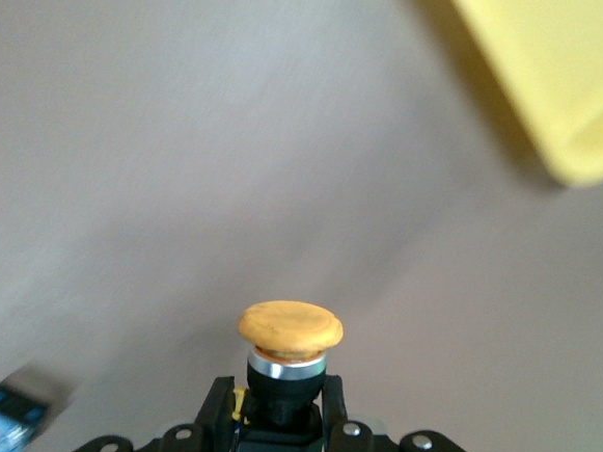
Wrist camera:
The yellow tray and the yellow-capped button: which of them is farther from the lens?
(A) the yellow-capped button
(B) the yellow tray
(B)
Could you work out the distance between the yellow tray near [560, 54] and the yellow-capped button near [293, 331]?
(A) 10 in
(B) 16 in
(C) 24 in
(A)
